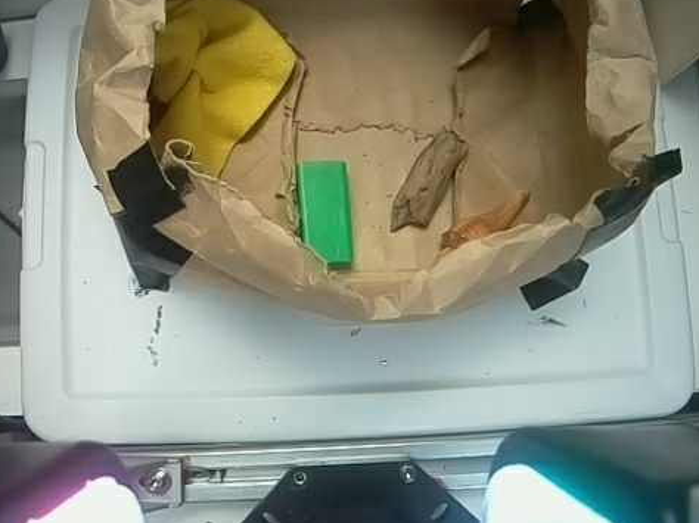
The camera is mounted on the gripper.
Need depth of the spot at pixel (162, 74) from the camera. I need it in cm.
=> The spot at pixel (162, 74) is at a depth of 26.6 cm.
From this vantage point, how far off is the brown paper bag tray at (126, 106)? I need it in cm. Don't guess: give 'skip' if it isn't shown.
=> The distance from the camera to the brown paper bag tray at (126, 106) comes out to 17.9 cm.
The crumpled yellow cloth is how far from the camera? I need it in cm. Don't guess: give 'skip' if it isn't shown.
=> The crumpled yellow cloth has a depth from the camera of 28.2 cm.
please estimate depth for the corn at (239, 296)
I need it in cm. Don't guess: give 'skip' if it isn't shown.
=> skip
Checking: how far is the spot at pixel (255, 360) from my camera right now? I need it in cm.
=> Along the camera's viewing axis, the spot at pixel (255, 360) is 28.1 cm out.
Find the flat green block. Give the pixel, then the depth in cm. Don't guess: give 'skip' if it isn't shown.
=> (325, 212), 28.1 cm
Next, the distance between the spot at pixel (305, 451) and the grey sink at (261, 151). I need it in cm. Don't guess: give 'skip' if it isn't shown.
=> skip
